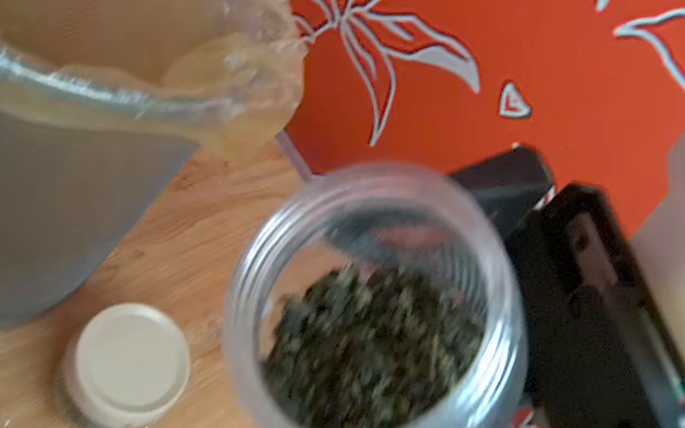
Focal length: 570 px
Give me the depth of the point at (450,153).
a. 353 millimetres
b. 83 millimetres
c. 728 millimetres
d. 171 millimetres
c.
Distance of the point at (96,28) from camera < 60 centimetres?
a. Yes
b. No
a.
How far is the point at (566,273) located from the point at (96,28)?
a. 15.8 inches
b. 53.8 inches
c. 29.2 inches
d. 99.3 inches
a.
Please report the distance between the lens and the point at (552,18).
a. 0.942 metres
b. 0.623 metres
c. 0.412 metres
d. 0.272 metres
b.
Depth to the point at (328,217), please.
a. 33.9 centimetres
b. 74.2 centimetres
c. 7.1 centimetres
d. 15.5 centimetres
d.
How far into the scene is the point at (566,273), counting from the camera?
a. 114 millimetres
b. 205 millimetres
b.
